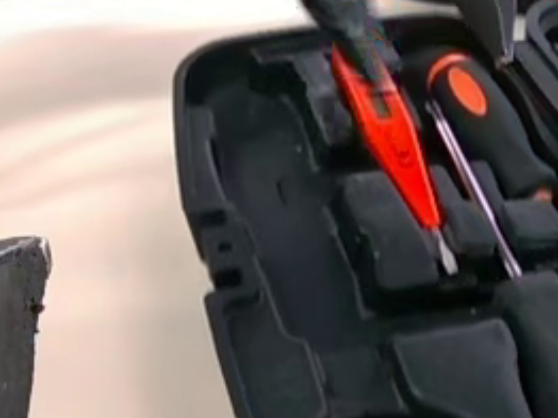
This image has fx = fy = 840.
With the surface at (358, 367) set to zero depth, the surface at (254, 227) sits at 1.9 inches.
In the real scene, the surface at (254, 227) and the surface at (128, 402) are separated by 2.9 inches, point to point.
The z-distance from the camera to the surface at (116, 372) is 10.1 inches.
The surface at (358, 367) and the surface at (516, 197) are 3.5 inches apart.
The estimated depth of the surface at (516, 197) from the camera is 11.3 inches.
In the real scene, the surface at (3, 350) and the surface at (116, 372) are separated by 7.1 inches, point to point.
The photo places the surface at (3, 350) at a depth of 3.3 inches.
